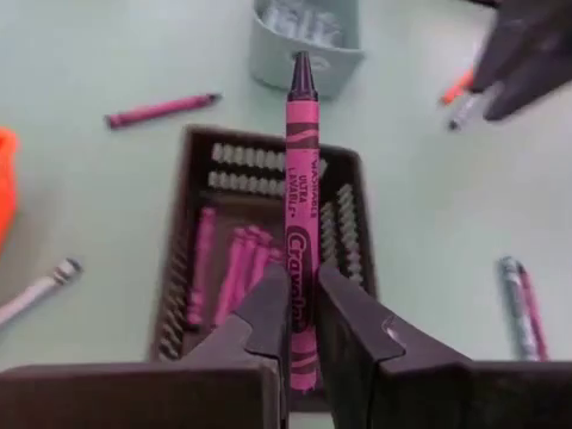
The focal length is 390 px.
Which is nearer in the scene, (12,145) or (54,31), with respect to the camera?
(12,145)

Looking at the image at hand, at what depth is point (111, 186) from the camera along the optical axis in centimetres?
26.8

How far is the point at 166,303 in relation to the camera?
7.35 inches

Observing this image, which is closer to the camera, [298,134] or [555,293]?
[298,134]

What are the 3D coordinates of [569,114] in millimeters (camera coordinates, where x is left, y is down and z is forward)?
(-348, -123, 490)

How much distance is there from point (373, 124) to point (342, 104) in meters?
0.036

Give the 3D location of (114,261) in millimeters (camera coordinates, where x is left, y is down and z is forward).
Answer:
(109, 30, 239)

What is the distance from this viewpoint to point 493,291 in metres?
0.317

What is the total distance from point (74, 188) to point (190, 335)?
13.2 centimetres

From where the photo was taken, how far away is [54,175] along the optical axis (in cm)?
25.9

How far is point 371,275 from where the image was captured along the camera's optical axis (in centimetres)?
22.6

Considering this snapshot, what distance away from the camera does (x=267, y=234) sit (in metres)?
0.271

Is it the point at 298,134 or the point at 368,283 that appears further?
the point at 368,283

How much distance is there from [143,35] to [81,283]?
254 mm

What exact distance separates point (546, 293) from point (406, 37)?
324mm

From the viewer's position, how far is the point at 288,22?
1.366 feet

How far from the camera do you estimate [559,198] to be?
39.6cm
